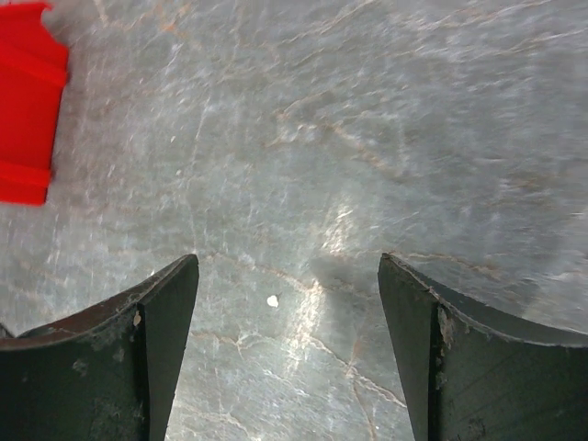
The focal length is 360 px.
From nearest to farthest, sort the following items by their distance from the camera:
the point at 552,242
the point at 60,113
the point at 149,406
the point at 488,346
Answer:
the point at 488,346
the point at 149,406
the point at 552,242
the point at 60,113

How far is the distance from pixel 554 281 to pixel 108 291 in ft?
0.912

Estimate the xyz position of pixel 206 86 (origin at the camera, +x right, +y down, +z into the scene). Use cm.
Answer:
(-5.9, -9.1, 24.3)

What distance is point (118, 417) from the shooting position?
0.081m

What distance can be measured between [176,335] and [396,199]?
0.118 m

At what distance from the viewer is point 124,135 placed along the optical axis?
0.911 feet

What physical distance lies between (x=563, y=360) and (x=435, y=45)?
169mm

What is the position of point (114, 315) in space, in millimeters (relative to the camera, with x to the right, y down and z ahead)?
(-43, 23, 87)

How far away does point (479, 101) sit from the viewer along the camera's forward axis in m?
0.165

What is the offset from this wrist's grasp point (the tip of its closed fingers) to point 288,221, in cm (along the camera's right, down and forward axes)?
(0.0, -1.8, 5.6)

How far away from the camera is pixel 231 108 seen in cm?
23.1

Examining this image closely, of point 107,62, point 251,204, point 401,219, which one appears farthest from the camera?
point 107,62

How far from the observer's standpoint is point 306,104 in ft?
0.678

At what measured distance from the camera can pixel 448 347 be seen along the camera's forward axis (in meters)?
0.085

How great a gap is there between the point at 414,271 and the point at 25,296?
35.0cm

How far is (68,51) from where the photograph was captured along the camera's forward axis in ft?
1.055

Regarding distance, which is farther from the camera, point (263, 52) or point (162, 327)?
point (263, 52)

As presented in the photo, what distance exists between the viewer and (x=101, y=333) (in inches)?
2.99

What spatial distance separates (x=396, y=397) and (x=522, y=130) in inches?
5.33

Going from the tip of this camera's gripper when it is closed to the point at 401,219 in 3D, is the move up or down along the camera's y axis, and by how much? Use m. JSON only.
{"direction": "up", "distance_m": 0.019}

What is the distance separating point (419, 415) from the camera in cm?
10.5

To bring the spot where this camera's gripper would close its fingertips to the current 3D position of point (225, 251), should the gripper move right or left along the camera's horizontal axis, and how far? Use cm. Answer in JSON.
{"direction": "left", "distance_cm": 3.9}

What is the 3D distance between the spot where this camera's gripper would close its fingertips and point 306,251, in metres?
0.050

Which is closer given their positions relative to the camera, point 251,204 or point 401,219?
point 401,219

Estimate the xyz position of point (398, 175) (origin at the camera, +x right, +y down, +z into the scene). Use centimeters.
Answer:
(5.3, -2.3, 18.0)

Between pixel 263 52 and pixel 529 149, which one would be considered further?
pixel 263 52

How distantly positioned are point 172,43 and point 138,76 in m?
0.039
